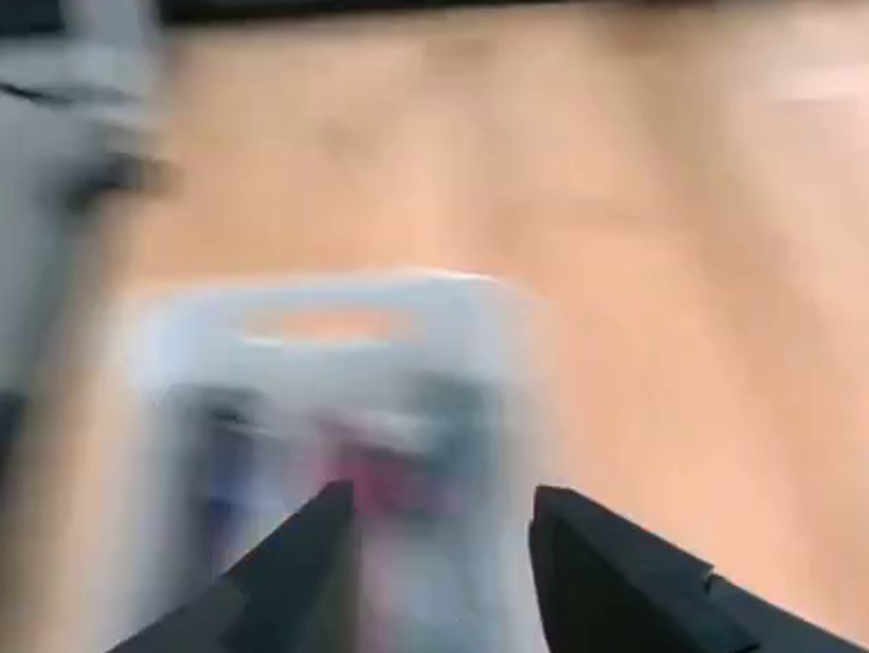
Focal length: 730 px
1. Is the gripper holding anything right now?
No, the gripper's fingers are open with nothing visibly held between them.
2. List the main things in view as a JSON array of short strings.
["translucent whitish bin with a handle slot", "blurry coloured items in the bin", "light wood-coloured surface", "black gripper fingers", "blurry grey object at the left edge"]
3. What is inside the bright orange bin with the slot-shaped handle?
The bin with the slot-shaped handle is whitish and translucent rather than bright orange, and it holds some blurry dark, blue, pinkish-red and greenish items.
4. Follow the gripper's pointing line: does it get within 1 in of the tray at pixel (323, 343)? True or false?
False
